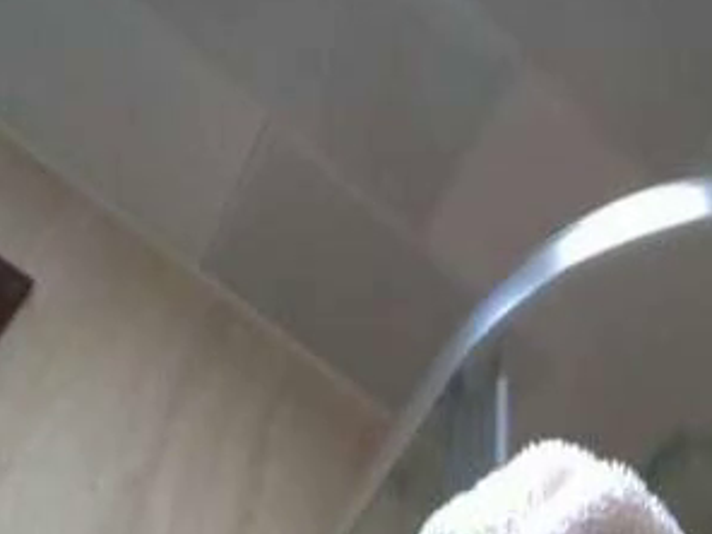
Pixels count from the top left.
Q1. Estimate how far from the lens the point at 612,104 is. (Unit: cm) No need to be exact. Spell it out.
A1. one hundred twenty centimetres

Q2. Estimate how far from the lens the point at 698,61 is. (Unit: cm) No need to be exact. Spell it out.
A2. one hundred sixteen centimetres

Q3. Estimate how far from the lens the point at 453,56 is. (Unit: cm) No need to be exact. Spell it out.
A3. one hundred twenty-one centimetres

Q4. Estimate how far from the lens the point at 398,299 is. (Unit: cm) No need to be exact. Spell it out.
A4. one hundred forty centimetres

